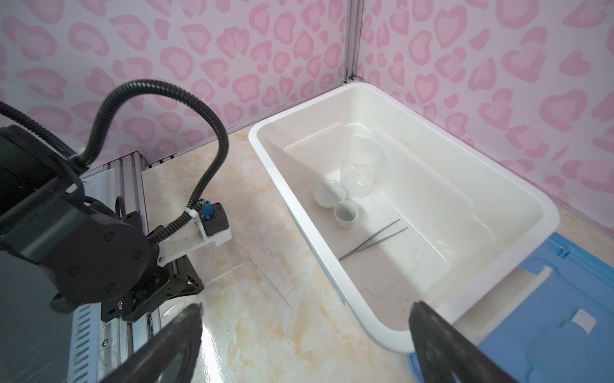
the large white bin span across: 32.8 centimeters
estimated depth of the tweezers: 38.4 centimeters
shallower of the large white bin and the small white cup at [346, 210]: The large white bin
